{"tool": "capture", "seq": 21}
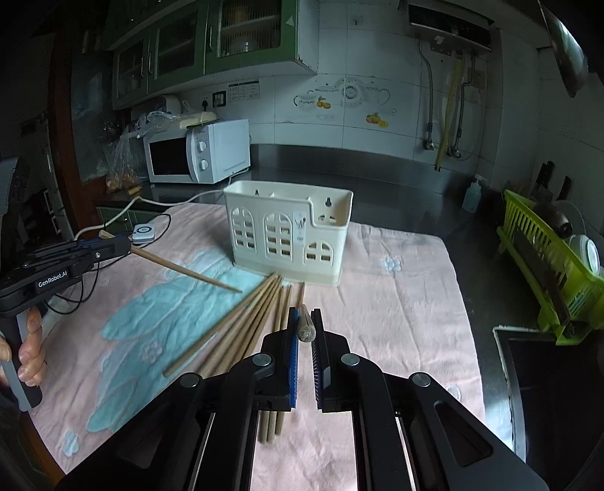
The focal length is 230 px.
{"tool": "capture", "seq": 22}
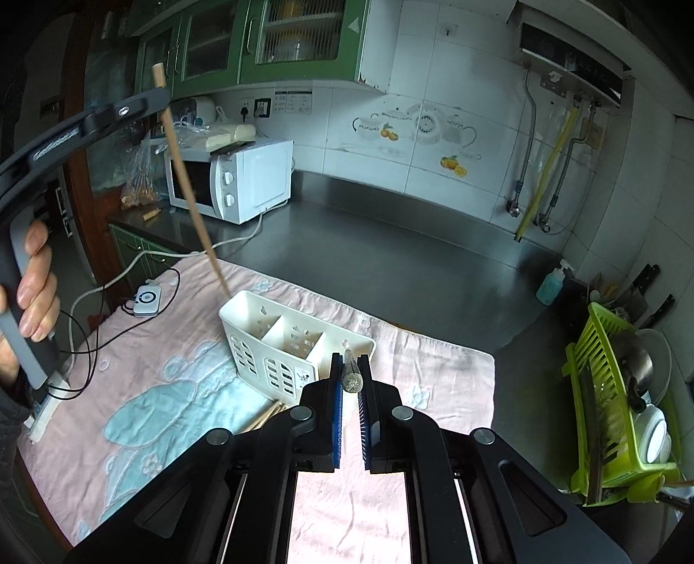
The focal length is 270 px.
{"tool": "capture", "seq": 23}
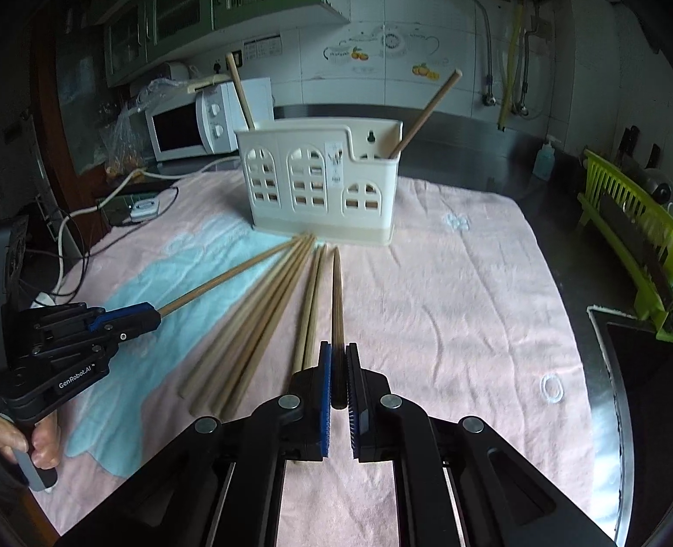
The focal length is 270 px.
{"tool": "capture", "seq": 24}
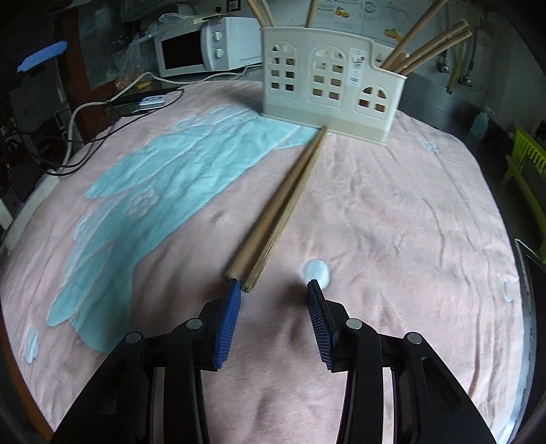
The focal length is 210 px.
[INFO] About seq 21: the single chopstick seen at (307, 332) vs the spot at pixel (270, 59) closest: The single chopstick seen at (307, 332)
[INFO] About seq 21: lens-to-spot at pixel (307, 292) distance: 364 mm
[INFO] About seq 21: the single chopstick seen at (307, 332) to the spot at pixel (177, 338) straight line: 262 mm
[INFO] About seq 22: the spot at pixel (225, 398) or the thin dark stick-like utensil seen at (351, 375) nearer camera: The thin dark stick-like utensil seen at (351, 375)
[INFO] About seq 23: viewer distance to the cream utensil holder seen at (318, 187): 296 mm
